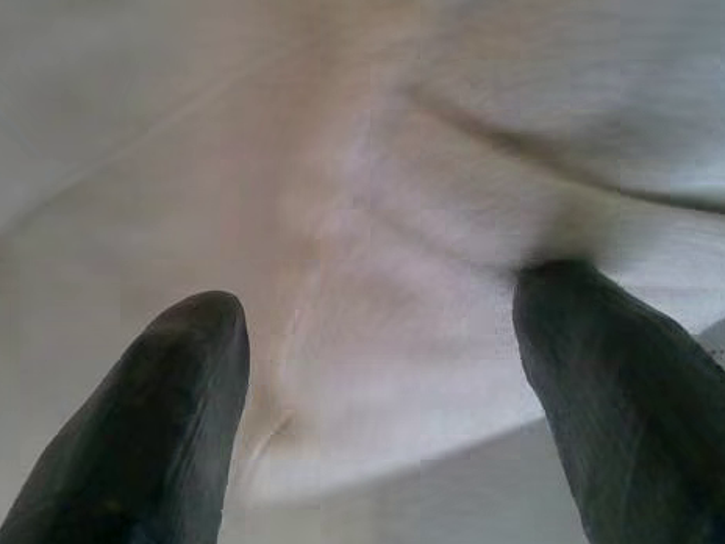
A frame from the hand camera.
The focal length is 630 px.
<question>Is the spot at pixel x=416, y=501 further away from the camera than the spot at pixel x=536, y=213?</question>
<answer>yep</answer>
<question>Tell me the distance between the spot at pixel x=535, y=194 and the spot at pixel x=60, y=444. (Unit: cm)</question>
<answer>7.1 centimetres</answer>
<question>How far is the spot at pixel x=242, y=332 from where the picture was taken? (Unit: cm)</question>
<answer>10.2 centimetres</answer>
<question>Can you tell how much farther the camera is from the spot at pixel x=530, y=272 than from the spot at pixel x=60, y=444? (Unit: cm)</question>
<answer>2.8 centimetres</answer>
